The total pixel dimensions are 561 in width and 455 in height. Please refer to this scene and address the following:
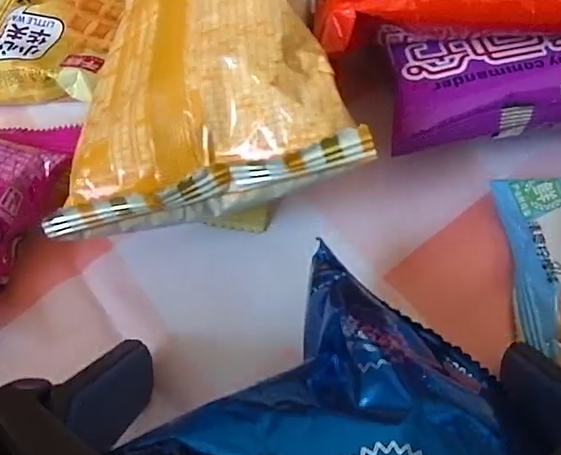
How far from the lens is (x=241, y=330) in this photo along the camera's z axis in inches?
6.49

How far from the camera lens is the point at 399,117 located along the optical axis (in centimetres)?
16.8

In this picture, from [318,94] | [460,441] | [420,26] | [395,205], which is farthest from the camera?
[395,205]

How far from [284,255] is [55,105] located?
0.107 meters

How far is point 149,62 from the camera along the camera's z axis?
0.497 ft

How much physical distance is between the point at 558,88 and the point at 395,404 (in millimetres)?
115

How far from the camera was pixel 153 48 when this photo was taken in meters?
0.154

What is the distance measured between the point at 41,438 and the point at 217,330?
0.285ft

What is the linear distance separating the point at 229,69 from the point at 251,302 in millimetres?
65

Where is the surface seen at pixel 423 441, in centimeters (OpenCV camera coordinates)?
(2.2, 3.4, 9.0)

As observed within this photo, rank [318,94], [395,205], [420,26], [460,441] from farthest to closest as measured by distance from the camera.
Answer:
[395,205] > [420,26] > [318,94] > [460,441]

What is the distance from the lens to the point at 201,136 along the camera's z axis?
13.9 centimetres

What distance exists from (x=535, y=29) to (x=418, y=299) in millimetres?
86

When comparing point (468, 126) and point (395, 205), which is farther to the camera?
point (395, 205)

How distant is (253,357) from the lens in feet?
0.526

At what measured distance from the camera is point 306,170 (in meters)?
0.136

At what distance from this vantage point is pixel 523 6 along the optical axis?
15.2 centimetres

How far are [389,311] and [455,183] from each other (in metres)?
0.080

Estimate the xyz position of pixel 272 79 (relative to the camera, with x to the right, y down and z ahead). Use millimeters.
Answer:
(-2, -34, 137)

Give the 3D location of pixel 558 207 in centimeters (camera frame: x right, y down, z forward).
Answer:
(8.1, -0.5, 16.4)

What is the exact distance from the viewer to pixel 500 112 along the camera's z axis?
6.31 inches

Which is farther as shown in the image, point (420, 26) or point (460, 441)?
point (420, 26)
